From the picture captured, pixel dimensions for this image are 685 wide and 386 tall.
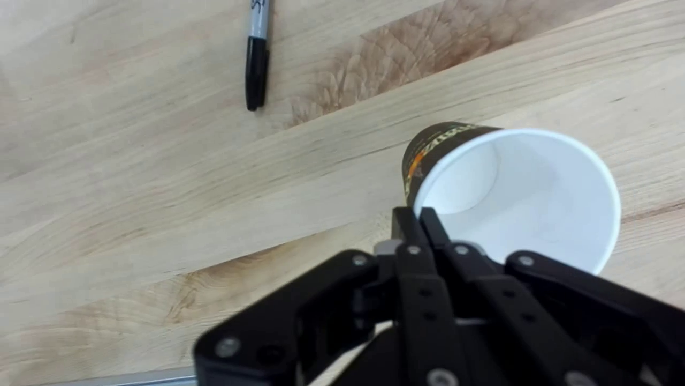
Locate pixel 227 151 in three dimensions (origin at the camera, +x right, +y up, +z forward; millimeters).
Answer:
(-92, 33, 307)

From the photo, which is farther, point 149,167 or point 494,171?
point 149,167

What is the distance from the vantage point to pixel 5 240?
356 mm

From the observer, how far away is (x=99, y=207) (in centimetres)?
33.4

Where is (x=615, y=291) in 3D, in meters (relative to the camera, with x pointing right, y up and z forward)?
(0.073, -0.026, 0.106)

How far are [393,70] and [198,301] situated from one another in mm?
255

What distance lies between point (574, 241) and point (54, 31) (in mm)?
374

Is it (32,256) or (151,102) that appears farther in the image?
(32,256)

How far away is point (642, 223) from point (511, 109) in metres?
0.13

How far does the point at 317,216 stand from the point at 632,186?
0.752 ft

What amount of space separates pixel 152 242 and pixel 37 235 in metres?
0.11

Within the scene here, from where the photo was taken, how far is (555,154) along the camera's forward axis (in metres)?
0.18

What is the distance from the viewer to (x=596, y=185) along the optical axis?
163 mm

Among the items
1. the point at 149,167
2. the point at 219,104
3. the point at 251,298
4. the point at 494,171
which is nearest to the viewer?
the point at 494,171

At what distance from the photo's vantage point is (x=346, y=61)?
10.96 inches

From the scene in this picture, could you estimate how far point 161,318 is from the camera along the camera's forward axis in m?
0.36

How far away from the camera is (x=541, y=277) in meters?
0.11

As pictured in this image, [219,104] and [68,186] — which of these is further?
[68,186]

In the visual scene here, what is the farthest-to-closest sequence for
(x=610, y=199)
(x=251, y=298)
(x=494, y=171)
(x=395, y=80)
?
(x=251, y=298) > (x=395, y=80) > (x=494, y=171) > (x=610, y=199)

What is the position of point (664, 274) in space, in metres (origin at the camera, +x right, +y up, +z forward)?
(0.237, -0.060, 0.291)

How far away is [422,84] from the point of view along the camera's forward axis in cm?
27.6

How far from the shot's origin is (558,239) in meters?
0.18

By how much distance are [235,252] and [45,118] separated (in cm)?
18.7
